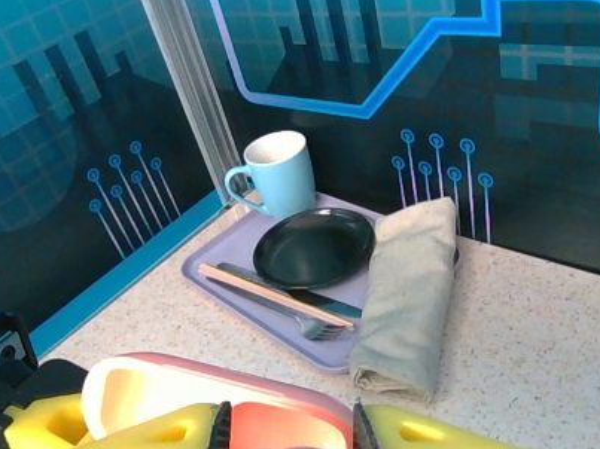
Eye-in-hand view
[INFO] the spot at pixel (215, 85) or the spot at pixel (477, 317) farther away: spot at pixel (215, 85)
[INFO] the spot at pixel (554, 27) z-depth (centimetres): 49.0
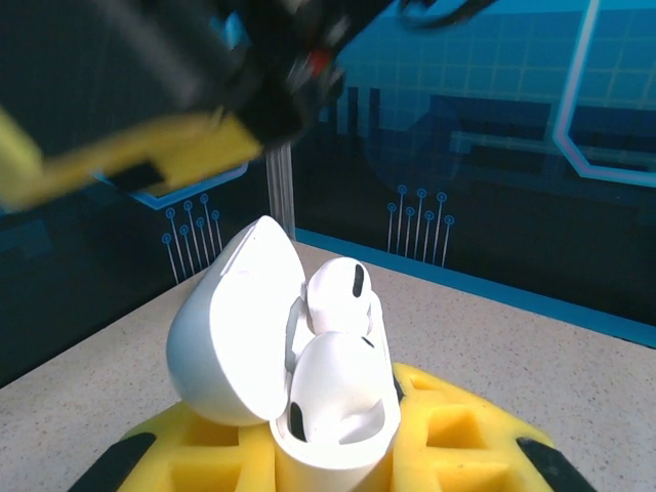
[INFO] the spot at pixel (49, 47) or the spot at pixel (200, 221) farther away: spot at pixel (200, 221)
[INFO] the spot at pixel (520, 292) z-depth (centimetres): 67.0
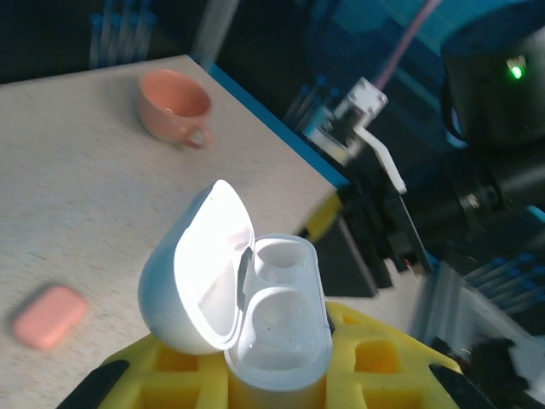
[INFO] the spot at pixel (41, 265) or the spot at pixel (171, 92) farther away: spot at pixel (171, 92)
[INFO] the spot at pixel (505, 395) z-depth (centimetres): 38.3
